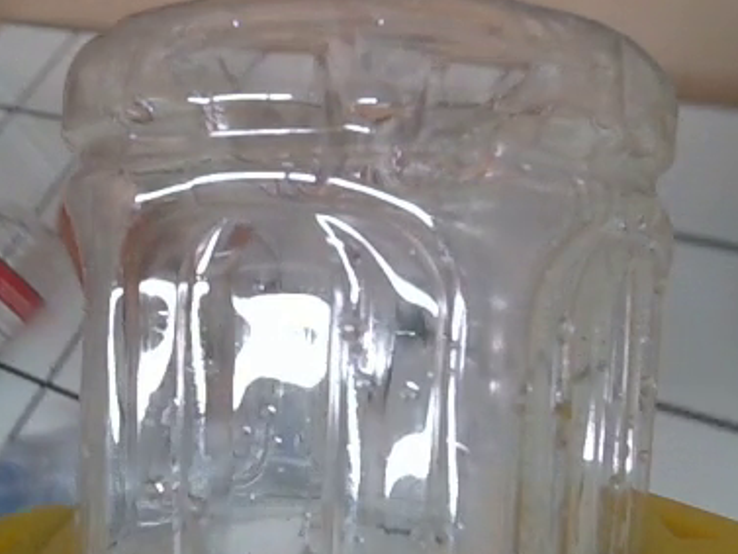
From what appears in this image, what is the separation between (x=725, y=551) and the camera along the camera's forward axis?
77 millimetres

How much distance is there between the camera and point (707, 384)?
15.10 inches

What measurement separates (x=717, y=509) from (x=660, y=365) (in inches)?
2.85

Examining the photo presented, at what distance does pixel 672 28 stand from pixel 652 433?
0.23m

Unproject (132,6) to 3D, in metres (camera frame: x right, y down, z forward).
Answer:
(-0.195, -0.223, 0.618)

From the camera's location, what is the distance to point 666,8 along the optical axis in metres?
0.44

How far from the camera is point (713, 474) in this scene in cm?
36.0

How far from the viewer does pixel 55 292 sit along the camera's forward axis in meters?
0.50

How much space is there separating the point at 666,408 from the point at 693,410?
1.2cm

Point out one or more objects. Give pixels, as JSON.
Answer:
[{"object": "clear bottle", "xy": [363, 367]}]

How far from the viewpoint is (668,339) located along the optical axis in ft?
1.31

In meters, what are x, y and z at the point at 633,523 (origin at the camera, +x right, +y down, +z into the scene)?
(0.027, 0.025, 0.082)

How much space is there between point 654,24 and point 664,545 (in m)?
0.44

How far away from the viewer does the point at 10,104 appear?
2.072 ft

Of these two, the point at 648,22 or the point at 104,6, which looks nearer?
the point at 648,22

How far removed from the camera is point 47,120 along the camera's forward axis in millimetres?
608

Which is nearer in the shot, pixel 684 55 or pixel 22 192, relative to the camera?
pixel 684 55
